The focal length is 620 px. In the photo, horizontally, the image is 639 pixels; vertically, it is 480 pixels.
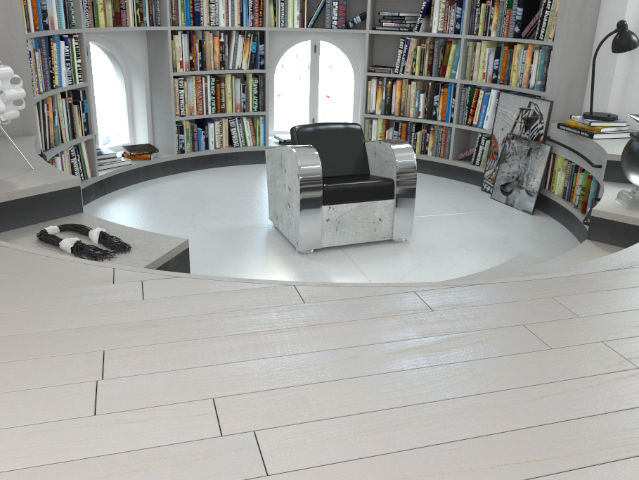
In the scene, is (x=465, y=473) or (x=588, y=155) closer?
(x=465, y=473)

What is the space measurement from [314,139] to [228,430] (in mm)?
3220

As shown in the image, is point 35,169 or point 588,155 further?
point 588,155

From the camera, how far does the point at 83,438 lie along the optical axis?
122 cm

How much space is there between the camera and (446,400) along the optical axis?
4.52 ft

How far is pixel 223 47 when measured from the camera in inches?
222

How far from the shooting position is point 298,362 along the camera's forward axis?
1503 mm

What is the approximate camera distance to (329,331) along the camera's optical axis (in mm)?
1649

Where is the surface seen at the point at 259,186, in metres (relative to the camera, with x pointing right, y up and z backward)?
(-0.52, 0.46, -5.39)

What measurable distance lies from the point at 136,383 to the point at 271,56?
17.0ft

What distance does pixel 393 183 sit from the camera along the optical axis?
406 cm

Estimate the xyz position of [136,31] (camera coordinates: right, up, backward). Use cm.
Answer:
(-160, 182, -541)

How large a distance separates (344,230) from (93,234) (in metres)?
1.76

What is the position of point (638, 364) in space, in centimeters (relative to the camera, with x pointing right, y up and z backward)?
(79, -31, -154)

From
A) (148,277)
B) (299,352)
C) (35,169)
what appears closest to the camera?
(299,352)

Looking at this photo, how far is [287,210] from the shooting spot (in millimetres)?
4056

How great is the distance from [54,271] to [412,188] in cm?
261

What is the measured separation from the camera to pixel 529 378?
4.82 feet

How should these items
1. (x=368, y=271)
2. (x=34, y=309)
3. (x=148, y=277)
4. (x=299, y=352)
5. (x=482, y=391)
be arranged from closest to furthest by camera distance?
(x=482, y=391)
(x=299, y=352)
(x=34, y=309)
(x=148, y=277)
(x=368, y=271)

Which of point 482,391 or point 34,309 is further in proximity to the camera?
point 34,309

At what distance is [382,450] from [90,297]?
1003 mm

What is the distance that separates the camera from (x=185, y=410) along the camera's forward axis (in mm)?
1318

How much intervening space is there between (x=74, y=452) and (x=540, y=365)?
3.49 feet
